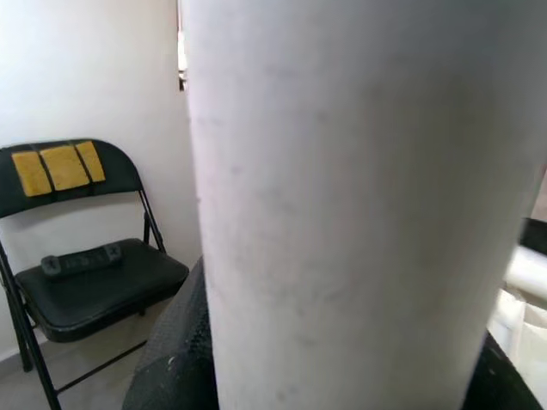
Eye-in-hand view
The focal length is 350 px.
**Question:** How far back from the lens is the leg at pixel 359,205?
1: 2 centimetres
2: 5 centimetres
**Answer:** 2

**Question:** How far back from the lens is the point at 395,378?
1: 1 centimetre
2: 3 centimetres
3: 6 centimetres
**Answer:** 3

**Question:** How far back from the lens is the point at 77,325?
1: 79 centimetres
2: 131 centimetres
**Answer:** 1

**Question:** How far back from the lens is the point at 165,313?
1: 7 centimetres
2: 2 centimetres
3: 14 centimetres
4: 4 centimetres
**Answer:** 1

